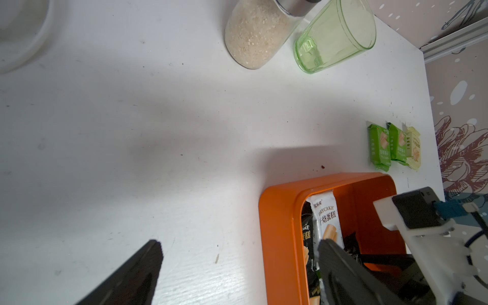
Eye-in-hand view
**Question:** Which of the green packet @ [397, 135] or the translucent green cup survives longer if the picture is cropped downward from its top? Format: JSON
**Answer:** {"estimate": "the green packet"}

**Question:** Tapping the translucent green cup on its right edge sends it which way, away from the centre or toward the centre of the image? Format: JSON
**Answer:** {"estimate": "toward the centre"}

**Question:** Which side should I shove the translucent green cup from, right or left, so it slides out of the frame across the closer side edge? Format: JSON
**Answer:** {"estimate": "left"}

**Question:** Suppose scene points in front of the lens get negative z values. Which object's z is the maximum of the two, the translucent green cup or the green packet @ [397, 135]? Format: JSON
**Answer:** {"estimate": "the translucent green cup"}

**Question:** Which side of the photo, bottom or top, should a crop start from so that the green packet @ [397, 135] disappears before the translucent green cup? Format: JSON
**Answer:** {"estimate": "bottom"}

